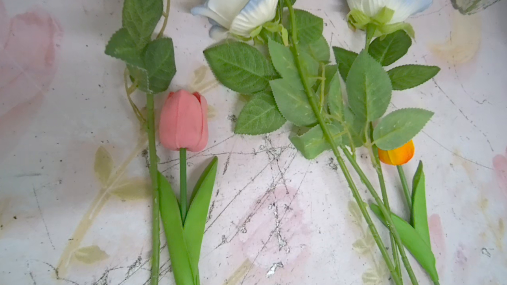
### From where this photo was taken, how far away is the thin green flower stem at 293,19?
~23.9 cm

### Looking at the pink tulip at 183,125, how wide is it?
~3.3 cm

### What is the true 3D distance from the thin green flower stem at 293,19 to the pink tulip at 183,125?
~13.8 cm

